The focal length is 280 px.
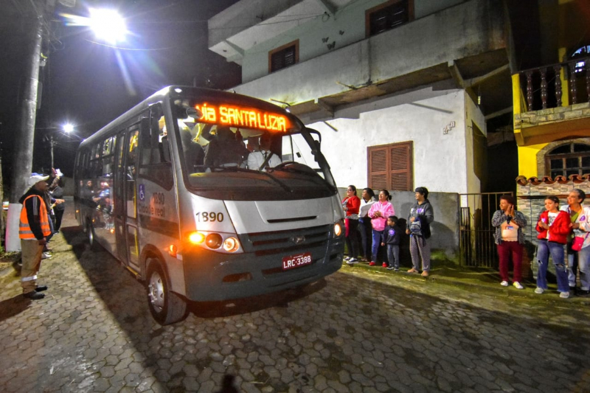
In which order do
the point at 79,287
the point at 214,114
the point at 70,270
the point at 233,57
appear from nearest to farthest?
the point at 214,114
the point at 79,287
the point at 70,270
the point at 233,57

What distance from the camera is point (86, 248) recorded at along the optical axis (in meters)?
7.66

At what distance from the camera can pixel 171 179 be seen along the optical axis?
10.3 feet

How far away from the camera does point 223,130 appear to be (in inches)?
148

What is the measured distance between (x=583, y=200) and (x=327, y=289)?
16.0 feet

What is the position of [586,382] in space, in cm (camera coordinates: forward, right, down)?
(260, 266, 170)

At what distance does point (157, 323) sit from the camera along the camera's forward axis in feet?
11.8

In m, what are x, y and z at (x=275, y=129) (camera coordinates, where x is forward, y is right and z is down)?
(4.27, -0.30, -1.01)

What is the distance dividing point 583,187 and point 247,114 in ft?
20.4

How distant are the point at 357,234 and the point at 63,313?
5.92m

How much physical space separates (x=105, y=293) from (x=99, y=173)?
2627mm

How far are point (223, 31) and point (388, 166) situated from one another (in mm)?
9846

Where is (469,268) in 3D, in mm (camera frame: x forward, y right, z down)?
(6777, 4146, 1725)

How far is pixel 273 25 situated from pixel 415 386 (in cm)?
1256

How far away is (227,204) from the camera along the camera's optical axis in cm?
296

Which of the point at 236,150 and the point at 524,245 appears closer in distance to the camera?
the point at 236,150

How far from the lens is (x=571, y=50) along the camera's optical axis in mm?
8969

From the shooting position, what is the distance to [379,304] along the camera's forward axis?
171 inches

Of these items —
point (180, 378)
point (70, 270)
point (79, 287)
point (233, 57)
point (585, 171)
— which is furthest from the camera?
point (233, 57)

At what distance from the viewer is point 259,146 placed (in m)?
4.20

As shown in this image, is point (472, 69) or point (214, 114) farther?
point (472, 69)

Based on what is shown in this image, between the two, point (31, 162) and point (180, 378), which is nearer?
point (180, 378)

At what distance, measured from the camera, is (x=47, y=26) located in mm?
7469
